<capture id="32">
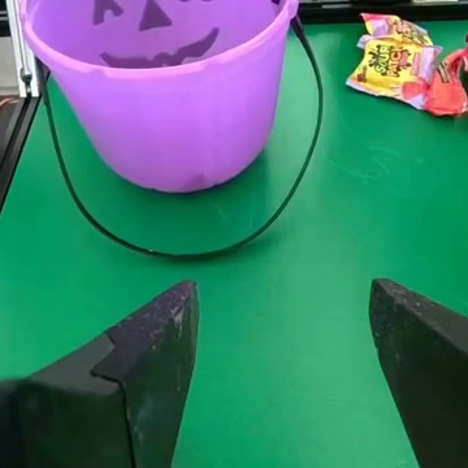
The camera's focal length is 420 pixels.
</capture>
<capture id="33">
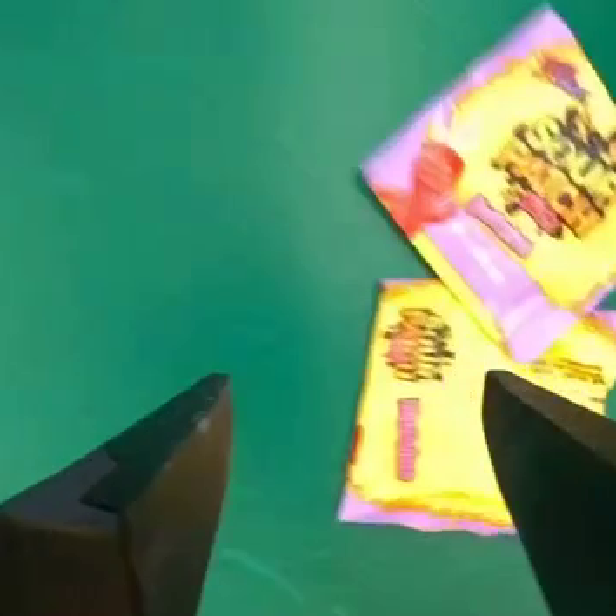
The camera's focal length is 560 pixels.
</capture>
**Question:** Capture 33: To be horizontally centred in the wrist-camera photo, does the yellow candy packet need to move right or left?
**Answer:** left

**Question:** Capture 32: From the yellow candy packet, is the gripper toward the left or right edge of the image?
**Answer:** left

